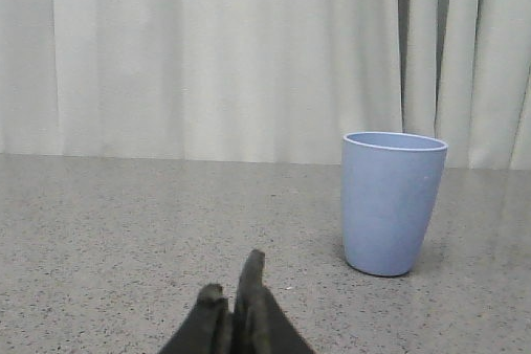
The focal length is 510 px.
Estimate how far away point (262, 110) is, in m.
0.775
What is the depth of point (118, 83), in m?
0.748
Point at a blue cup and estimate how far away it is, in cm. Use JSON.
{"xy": [392, 170], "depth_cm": 37.2}
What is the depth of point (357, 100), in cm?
77.3
